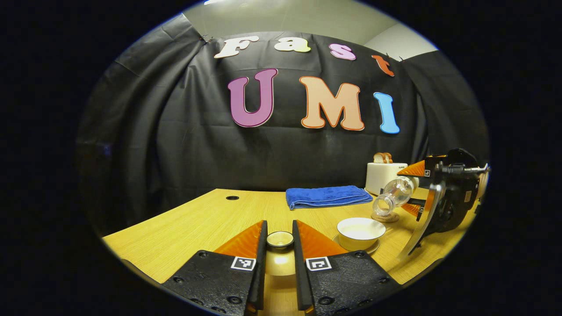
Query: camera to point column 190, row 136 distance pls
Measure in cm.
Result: 54.6 centimetres
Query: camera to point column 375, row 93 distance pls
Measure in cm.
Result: 59.4 centimetres
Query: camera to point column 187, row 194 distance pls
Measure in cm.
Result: 53.0 centimetres
